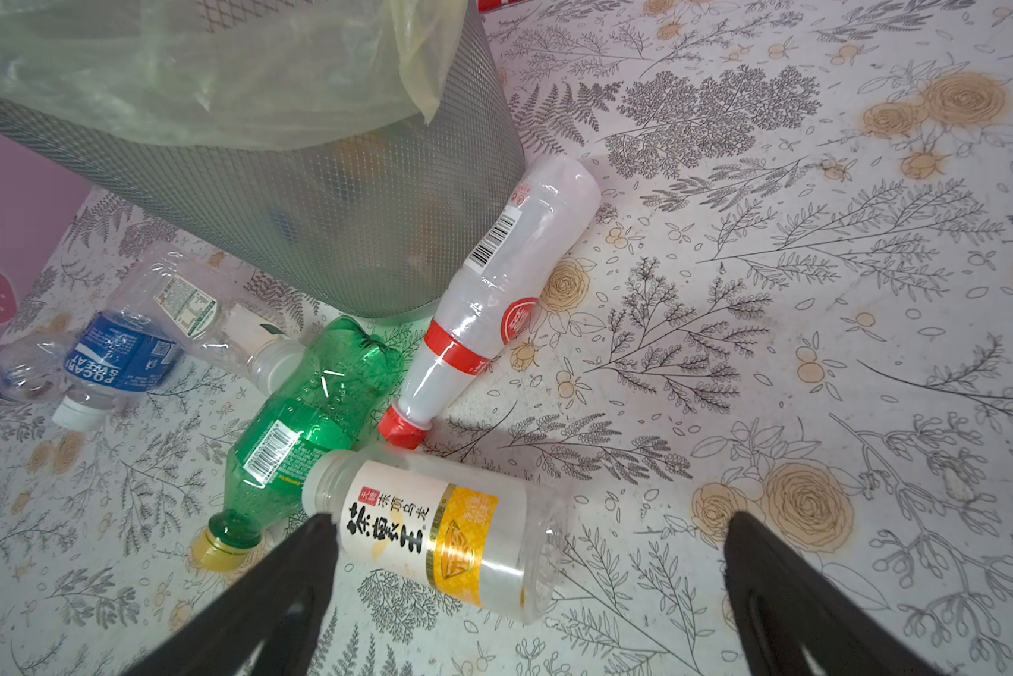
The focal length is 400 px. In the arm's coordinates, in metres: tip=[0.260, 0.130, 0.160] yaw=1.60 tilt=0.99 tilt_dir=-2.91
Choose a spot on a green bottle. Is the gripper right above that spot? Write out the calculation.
Green bottle: at (300, 420)
Where the gripper would land: (606, 537)
Gap right in the image: about -0.175 m
Gap up in the image: about 0.061 m
Image right, in the arm's axes = (cos(yaw), sin(yaw)) = (cos(1.60), sin(1.60)) = (-0.029, 1.000)
Image up, in the arm's axes = (-sin(yaw), cos(yaw)) = (-1.000, -0.029)
Move = gap right * image right + gap up * image up = -0.175 * (-0.029, 1.000) + 0.061 * (-1.000, -0.029) = (-0.056, -0.177) m
Target = tip + move = (0.260, 0.130) + (-0.056, -0.177) = (0.204, -0.047) m
Length of the move = sqrt((-0.056)^2 + (-0.177)^2) = 0.186 m
Lined up (within 0.02 m)? 0.186 >= 0.02, so no
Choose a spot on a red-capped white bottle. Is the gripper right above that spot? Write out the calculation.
Red-capped white bottle: at (491, 295)
Where the gripper would land: (606, 537)
Gap right in the image: about -0.052 m
Gap up in the image: about 0.126 m
Image right, in the arm's axes = (cos(yaw), sin(yaw)) = (cos(1.60), sin(1.60)) = (-0.029, 1.000)
Image up, in the arm's axes = (-sin(yaw), cos(yaw)) = (-1.000, -0.029)
Move = gap right * image right + gap up * image up = -0.052 * (-0.029, 1.000) + 0.126 * (-1.000, -0.029) = (-0.124, -0.056) m
Target = tip + move = (0.260, 0.130) + (-0.124, -0.056) = (0.136, 0.074) m
Length of the move = sqrt((-0.124)^2 + (-0.056)^2) = 0.136 m
Lined up (within 0.02 m)? 0.136 >= 0.02, so no
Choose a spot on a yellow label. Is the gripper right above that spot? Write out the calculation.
Yellow label: at (449, 537)
Where the gripper would land: (606, 537)
Gap right in the image: about -0.068 m
Gap up in the image: about 0.001 m
Image right, in the arm's axes = (cos(yaw), sin(yaw)) = (cos(1.60), sin(1.60)) = (-0.029, 1.000)
Image up, in the arm's axes = (-sin(yaw), cos(yaw)) = (-1.000, -0.029)
Move = gap right * image right + gap up * image up = -0.068 * (-0.029, 1.000) + 0.001 * (-1.000, -0.029) = (0.001, -0.068) m
Target = tip + move = (0.260, 0.130) + (0.001, -0.068) = (0.261, 0.062) m
Length of the move = sqrt(0.001^2 + (-0.068)^2) = 0.068 m
Lined up (within 0.02 m)? 0.068 >= 0.02, so no
